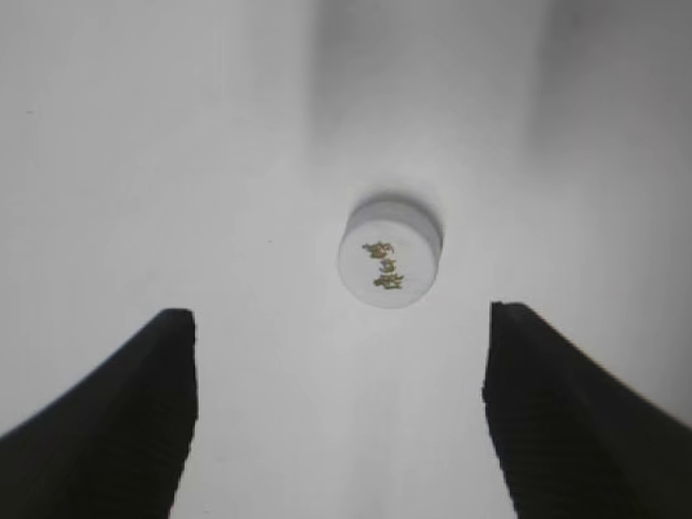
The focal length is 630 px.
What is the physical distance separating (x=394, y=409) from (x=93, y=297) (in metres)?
0.110

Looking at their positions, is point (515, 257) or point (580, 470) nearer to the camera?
point (580, 470)

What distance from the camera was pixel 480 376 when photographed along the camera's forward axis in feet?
0.659

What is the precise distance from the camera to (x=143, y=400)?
0.307ft

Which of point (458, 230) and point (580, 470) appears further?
point (458, 230)

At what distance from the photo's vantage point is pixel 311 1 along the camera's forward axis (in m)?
0.161

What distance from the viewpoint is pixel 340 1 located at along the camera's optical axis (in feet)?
0.524

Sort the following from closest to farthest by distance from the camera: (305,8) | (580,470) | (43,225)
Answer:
(580,470), (305,8), (43,225)

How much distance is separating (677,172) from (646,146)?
0.41 inches

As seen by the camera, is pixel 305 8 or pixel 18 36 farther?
pixel 18 36

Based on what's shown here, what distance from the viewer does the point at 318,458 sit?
0.757 feet

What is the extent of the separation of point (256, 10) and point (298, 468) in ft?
0.516

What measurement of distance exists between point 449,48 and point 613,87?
41 millimetres

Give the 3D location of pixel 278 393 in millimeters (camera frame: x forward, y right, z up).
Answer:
(222, -23, -46)

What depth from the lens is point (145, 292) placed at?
0.215 m

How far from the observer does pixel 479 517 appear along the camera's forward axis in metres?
0.226

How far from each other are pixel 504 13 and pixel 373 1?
0.107 feet

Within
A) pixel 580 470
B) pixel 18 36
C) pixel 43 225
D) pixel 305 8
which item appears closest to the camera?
pixel 580 470

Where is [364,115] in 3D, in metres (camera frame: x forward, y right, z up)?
(0.172, 0.005, 0.040)

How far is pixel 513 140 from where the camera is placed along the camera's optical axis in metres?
0.166

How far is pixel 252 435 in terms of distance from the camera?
23.3cm

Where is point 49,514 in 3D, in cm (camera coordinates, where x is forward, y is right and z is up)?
(6.5, -2.9, -2.5)

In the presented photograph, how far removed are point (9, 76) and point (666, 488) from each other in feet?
0.653
